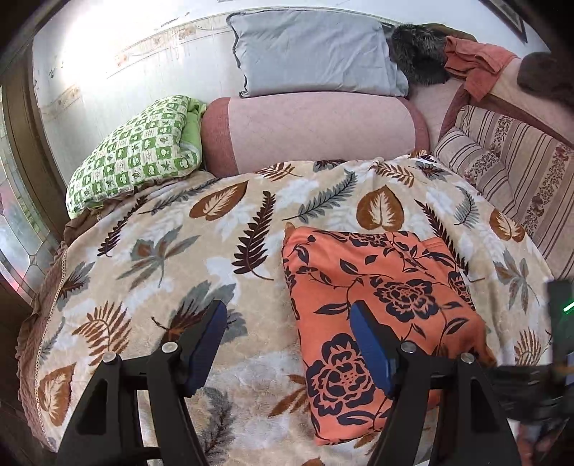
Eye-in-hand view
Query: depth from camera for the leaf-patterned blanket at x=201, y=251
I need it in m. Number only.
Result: 0.377
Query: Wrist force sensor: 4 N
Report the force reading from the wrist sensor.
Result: The wrist force sensor reads 4 N.
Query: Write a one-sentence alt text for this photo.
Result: Black gripper fingers reach over a leaf-patterned cover with a crumpled orange floral cloth on it and pillows at the back.
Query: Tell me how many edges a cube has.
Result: A cube has 12 edges.
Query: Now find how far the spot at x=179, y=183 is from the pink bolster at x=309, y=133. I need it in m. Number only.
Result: 0.395
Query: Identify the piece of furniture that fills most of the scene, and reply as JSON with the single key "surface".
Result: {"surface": "bed"}
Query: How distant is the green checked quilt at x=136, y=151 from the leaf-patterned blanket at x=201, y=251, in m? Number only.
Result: 0.378
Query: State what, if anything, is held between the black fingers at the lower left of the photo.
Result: Nothing is held between the fingers at the lower left.
